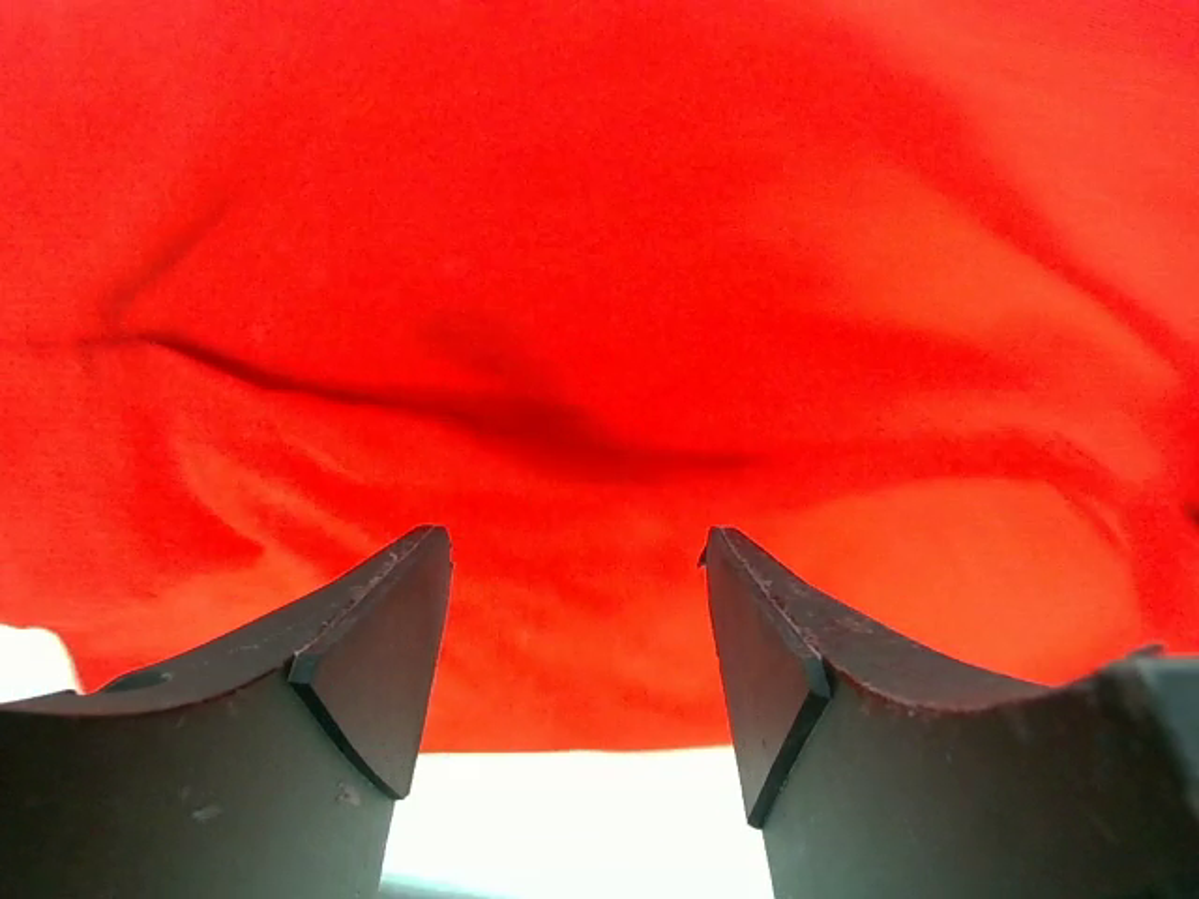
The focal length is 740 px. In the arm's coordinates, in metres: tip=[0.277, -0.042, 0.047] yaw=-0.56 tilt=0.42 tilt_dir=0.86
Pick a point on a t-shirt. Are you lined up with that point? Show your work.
T-shirt: pixel (600, 281)
Spot straight below the gripper: (571, 450)
Offset right in the image ~ 0.008 m
Offset up in the image ~ 0.043 m
Image right, in the arm's axes = (cos(yaw), sin(yaw)) = (cos(-0.56), sin(-0.56)) = (0.847, -0.531)
Image up, in the arm's axes = (-sin(yaw), cos(yaw)) = (0.531, 0.847)
Move = offset right * image right + offset up * image up = 0.008 * (0.847, -0.531) + 0.043 * (0.531, 0.847) = (0.030, 0.032) m
Goal = tip + move = (0.277, -0.042) + (0.030, 0.032) = (0.307, -0.010) m
Length of the move = sqrt(0.030**2 + 0.032**2) = 0.044 m
Lined up (within 0.02 m)? 0.044 >= 0.02, so no
